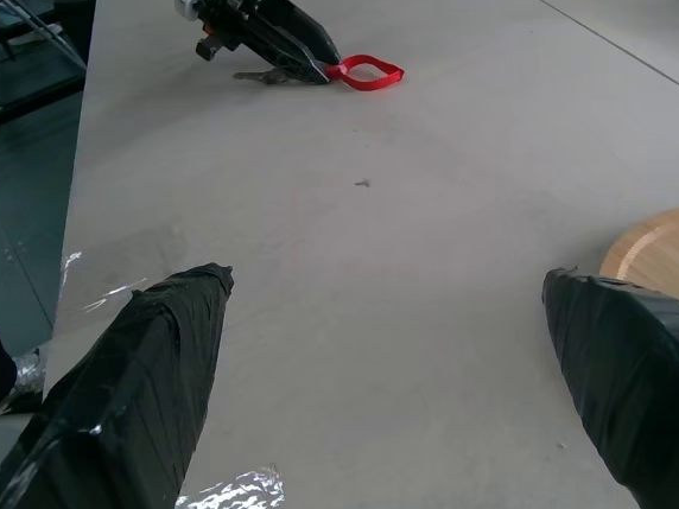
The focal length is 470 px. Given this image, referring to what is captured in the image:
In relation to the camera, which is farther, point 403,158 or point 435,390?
point 403,158

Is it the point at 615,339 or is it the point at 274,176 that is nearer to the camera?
the point at 615,339

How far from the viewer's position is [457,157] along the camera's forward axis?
0.29 metres

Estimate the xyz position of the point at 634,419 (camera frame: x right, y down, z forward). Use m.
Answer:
(0.044, 0.025, 0.070)

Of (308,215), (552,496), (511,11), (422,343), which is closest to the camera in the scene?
(552,496)

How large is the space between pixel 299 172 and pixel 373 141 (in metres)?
0.05

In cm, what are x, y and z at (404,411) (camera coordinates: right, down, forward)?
(2.6, 6.3, 19.0)

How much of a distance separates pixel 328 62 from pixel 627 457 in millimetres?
341

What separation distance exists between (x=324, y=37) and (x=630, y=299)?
1.079 feet

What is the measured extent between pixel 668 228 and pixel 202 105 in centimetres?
32.0

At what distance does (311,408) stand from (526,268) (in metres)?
0.12

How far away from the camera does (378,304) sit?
0.739 feet

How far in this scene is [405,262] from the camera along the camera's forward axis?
9.41 inches

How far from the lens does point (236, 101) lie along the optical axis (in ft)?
1.19

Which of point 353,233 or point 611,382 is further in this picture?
point 353,233

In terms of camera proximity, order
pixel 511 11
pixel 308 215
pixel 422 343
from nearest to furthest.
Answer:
pixel 422 343
pixel 308 215
pixel 511 11

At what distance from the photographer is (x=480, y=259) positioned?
0.23 meters

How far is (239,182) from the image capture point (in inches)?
11.83

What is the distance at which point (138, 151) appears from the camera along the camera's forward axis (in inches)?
13.34

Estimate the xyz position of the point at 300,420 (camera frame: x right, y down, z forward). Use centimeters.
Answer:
(-1.6, 6.8, 19.4)

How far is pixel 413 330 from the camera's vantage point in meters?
0.21

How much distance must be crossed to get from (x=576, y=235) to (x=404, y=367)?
0.11 metres

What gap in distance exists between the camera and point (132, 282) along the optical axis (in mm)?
258
